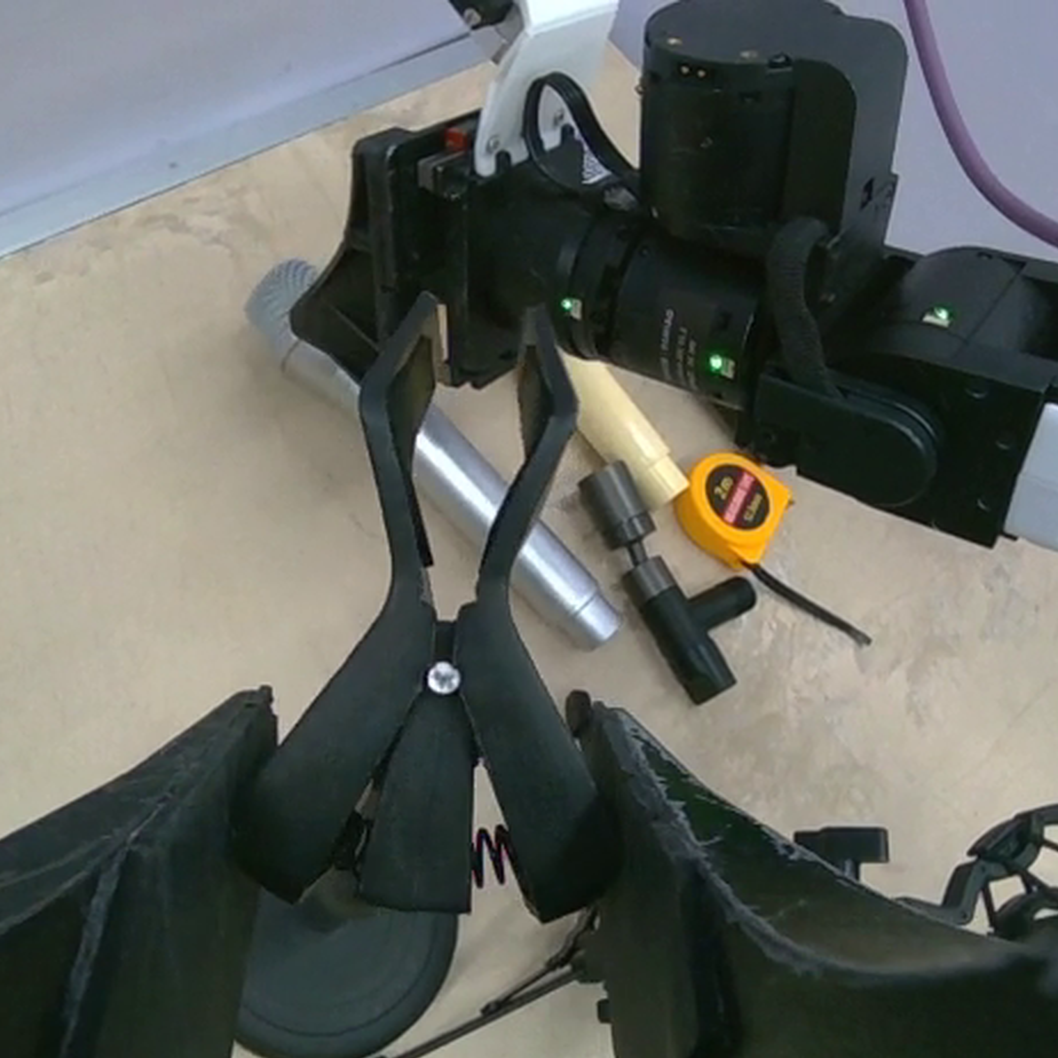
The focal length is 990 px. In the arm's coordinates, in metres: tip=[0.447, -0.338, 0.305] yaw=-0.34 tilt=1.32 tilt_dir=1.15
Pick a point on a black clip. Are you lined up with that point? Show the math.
Black clip: pixel (429, 779)
Where the gripper would land if lowered vertically: (433, 719)
Offset right in the image ≈ -0.006 m
Offset up in the image ≈ -0.015 m
Image right, in the arm's axes = (cos(yaw), sin(yaw)) = (cos(-0.34), sin(-0.34)) = (0.943, -0.333)
Image up, in the arm's axes = (-sin(yaw), cos(yaw)) = (0.333, 0.943)
Move = offset right × image right + offset up × image up = -0.006 × (0.943, -0.333) + (-0.015) × (0.333, 0.943) = (-0.011, -0.012) m
Target = tip + move = (0.447, -0.338) + (-0.011, -0.012) = (0.436, -0.350) m
Length of the move = √((-0.011)² + (-0.012)²) = 0.016 m
Lined up (within 0.02 m)? 0.016 < 0.02, so yes
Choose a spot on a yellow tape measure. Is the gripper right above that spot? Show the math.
Yellow tape measure: pixel (738, 498)
Where the gripper would land if lowered vertically: (433, 719)
Offset right in the image ≈ 0.237 m
Offset up in the image ≈ 0.224 m
Image right, in the arm's axes = (cos(yaw), sin(yaw)) = (cos(-0.34), sin(-0.34)) = (0.943, -0.333)
Image up, in the arm's axes = (-sin(yaw), cos(yaw)) = (0.333, 0.943)
Move = offset right × image right + offset up × image up = 0.237 × (0.943, -0.333) + 0.224 × (0.333, 0.943) = (0.298, 0.132) m
Target = tip + move = (0.447, -0.338) + (0.298, 0.132) = (0.745, -0.206) m
Length of the move = √(0.298² + 0.132²) = 0.326 m
Lined up (within 0.02 m)? 0.326 ≥ 0.02, so no
